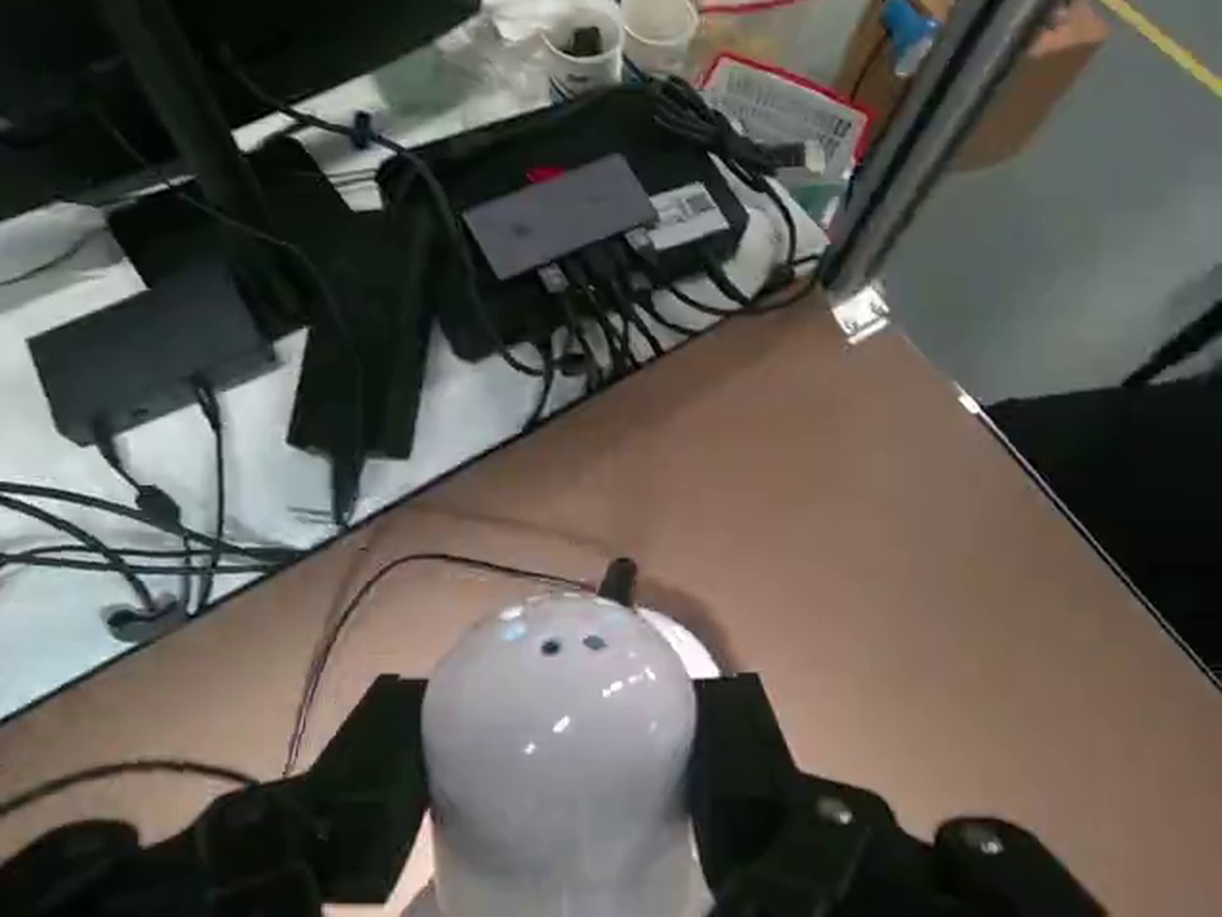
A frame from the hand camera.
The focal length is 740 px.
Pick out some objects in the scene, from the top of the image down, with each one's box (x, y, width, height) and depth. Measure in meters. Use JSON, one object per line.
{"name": "cardboard box", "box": [836, 0, 273, 170], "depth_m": 1.587}
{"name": "metal pole", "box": [821, 0, 241, 302], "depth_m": 0.420}
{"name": "paper cup", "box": [542, 6, 82, 91], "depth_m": 0.675}
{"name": "black cable", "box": [223, 53, 319, 323], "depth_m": 0.476}
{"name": "black cable", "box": [94, 109, 273, 418], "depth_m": 0.519}
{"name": "black cable", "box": [193, 380, 34, 231], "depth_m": 0.540}
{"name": "black cable", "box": [0, 495, 158, 122], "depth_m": 0.450}
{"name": "black cable", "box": [283, 552, 311, 224], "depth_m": 0.492}
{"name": "black cable", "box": [0, 552, 277, 25], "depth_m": 0.450}
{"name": "black cable", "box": [0, 758, 260, 62], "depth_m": 0.455}

